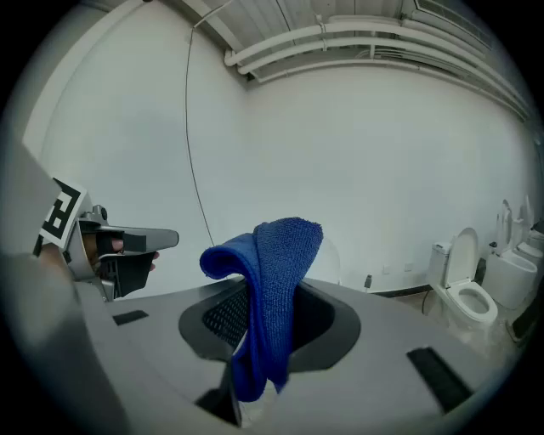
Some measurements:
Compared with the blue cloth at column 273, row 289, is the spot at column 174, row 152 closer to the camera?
no
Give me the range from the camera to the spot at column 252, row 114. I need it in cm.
The camera is 124.5 cm from the spot at column 252, row 114.
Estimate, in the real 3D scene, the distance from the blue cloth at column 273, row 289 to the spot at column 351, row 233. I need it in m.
1.234 m or so.
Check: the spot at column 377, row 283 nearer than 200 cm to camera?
yes
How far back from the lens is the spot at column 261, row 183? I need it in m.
I'd estimate 1.311 m.
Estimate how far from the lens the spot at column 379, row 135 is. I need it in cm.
I'd estimate 85.6 cm.
